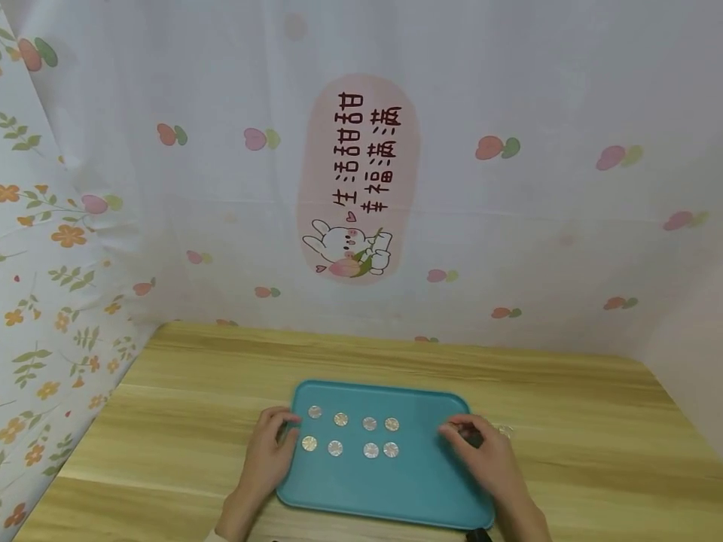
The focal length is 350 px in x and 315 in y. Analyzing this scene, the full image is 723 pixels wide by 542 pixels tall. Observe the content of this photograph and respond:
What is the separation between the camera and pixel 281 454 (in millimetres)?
501

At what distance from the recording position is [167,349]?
0.682 metres

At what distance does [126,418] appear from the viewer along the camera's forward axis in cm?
55.6

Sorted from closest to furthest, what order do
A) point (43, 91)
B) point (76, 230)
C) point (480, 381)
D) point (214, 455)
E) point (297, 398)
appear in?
point (43, 91) < point (76, 230) < point (214, 455) < point (297, 398) < point (480, 381)

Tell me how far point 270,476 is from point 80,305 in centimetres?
41.4

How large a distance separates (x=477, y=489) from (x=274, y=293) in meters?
0.469

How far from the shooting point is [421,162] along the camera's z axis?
19.05 inches

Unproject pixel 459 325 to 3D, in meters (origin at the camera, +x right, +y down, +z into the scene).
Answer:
(0.188, 0.120, 0.728)

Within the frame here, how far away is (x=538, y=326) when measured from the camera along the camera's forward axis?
0.719 m

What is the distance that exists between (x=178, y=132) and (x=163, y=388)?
1.601 feet

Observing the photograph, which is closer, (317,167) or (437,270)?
(317,167)

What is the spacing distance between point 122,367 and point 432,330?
615mm

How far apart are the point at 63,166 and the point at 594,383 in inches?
36.61

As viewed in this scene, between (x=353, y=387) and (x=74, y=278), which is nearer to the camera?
(x=74, y=278)

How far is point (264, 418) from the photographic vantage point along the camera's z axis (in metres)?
0.543

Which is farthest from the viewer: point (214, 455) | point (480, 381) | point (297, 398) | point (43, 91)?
point (480, 381)

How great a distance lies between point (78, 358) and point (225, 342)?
262 millimetres

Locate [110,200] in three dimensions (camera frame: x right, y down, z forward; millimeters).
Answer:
(-345, -107, 445)

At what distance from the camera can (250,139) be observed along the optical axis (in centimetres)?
45.9

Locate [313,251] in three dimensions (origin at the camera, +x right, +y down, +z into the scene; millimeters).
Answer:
(-84, -37, 602)

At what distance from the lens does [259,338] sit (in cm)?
72.7

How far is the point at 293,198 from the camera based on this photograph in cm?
52.9

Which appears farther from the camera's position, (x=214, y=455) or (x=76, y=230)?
(x=214, y=455)
